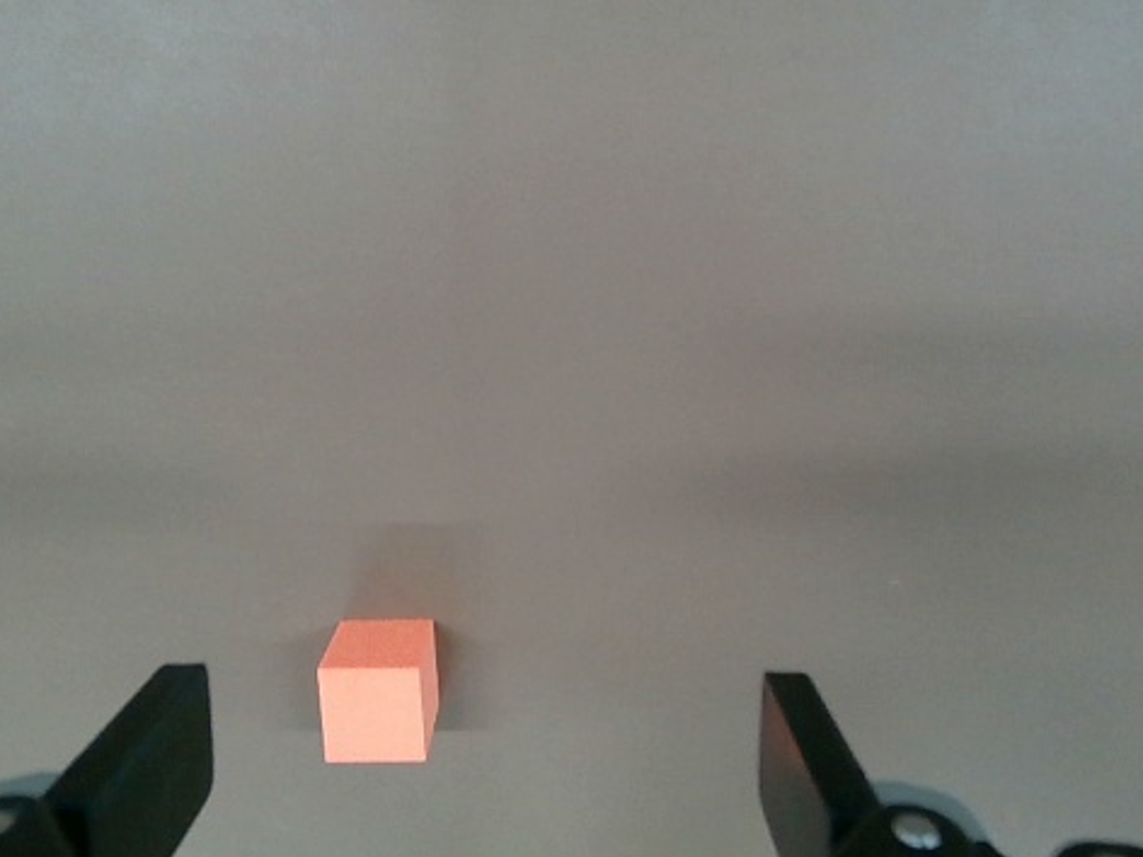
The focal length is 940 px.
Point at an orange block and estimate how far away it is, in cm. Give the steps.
Location: (381, 659)
Opposite edges: (377, 620), (377, 761)
Size in pixels = 761 − 620 = 141 px
Actual size ≈ 8.2 cm
Depth = focal length × actual size / size in pixels = 940 × 8.2 / 141 = 54.7 cm
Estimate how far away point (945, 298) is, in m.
0.55
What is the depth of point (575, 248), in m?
0.55
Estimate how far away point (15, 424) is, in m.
0.57
